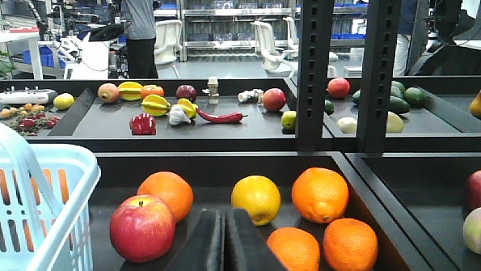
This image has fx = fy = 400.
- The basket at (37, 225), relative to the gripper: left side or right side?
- left
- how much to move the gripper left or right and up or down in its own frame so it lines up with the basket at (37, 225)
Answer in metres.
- 0.206m left, 0.180m down
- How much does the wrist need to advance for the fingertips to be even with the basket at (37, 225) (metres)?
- 0.282m
